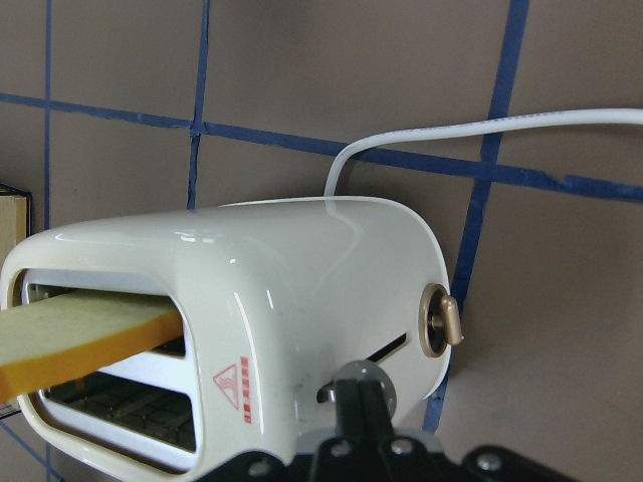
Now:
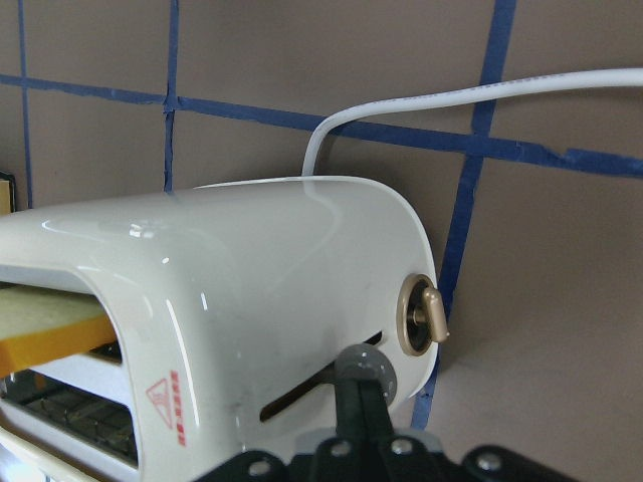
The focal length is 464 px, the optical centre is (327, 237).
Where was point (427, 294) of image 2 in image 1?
[445, 301]
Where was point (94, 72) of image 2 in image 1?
[121, 97]
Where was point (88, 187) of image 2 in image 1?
[109, 204]
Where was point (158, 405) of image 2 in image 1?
[225, 388]
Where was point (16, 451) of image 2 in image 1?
[63, 445]
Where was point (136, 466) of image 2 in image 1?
[191, 449]
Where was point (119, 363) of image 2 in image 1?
[182, 356]
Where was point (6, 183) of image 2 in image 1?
[24, 199]
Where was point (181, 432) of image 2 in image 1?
[247, 411]
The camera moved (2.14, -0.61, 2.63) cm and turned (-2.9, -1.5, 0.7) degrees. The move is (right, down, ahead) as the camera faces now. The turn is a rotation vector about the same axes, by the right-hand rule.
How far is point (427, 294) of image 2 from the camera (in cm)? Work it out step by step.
Same point in image 1: (445, 301)
Lens distortion: small
Without the rotation = (445, 301) rotated by (2.9, 1.5, -0.7) degrees = (458, 276)
Disparity in x = 458 - 427 = 31 px
Pixels from centre = 458 - 327 = 131 px
Depth = (focal length * move right - pixels from centre * move ahead) / disparity = (464 * 2.14 - 131 * 2.63) / 31 = (992.96 - 344.53) / 31 = 648.43 / 31 = 20.9 cm
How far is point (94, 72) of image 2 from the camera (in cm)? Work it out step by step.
Same point in image 1: (121, 97)
Lens distortion: small
Without the rotation = (121, 97) rotated by (2.9, 1.5, -0.7) degrees = (130, 75)
Disparity in x = 130 - 94 = 36 px
Pixels from centre = 130 - 327 = -197 px
Depth = (focal length * move right - pixels from centre * move ahead) / disparity = (464 * 2.14 - (-197) * 2.63) / 36 = (992.96 - (-518.11)) / 36 = 1511.07 / 36 = 42.0 cm
